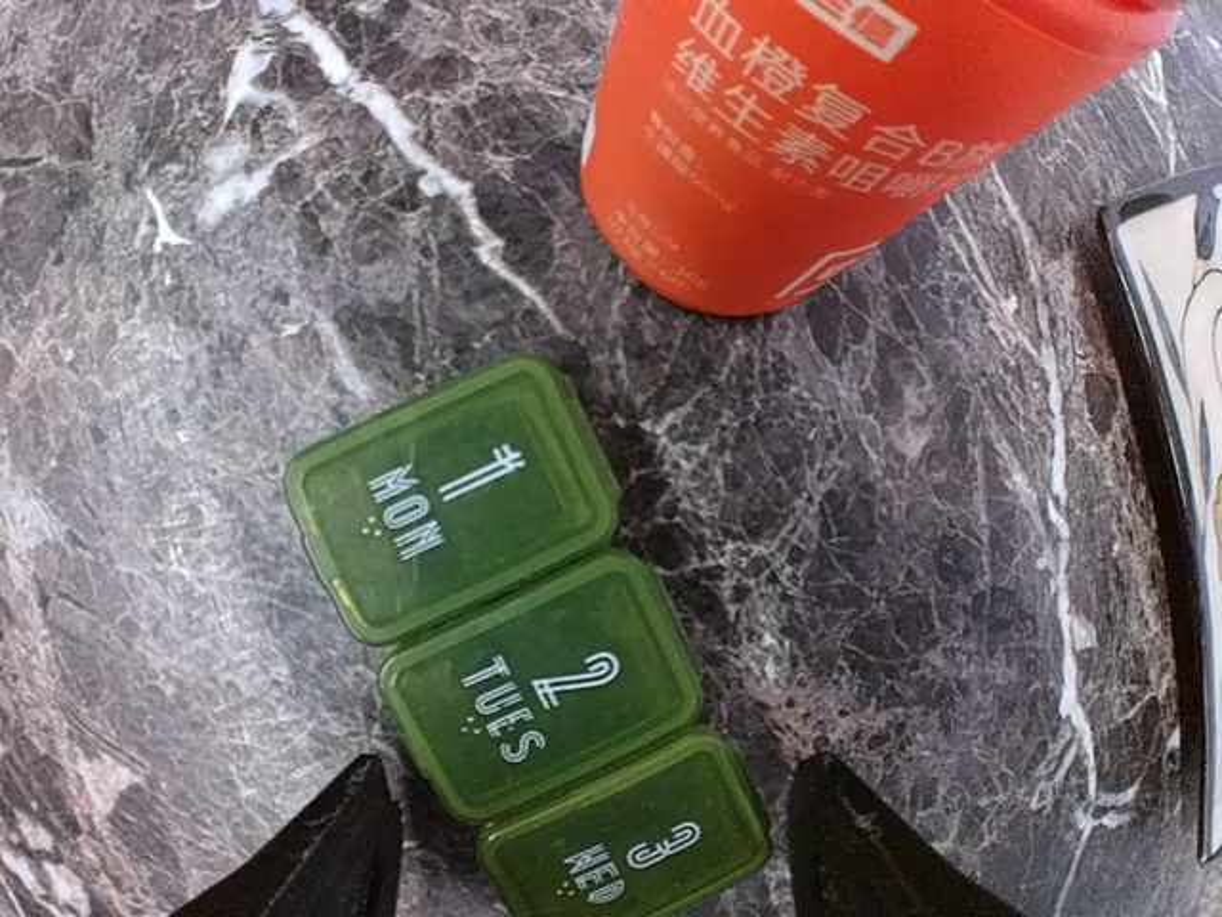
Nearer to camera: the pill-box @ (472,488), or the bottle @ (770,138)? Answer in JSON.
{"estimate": "bottle"}

